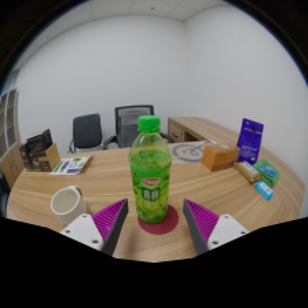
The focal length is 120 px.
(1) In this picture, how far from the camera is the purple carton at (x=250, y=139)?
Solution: ~0.379 m
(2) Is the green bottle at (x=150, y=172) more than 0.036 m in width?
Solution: yep
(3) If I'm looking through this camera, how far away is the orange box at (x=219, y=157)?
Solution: ~0.358 m
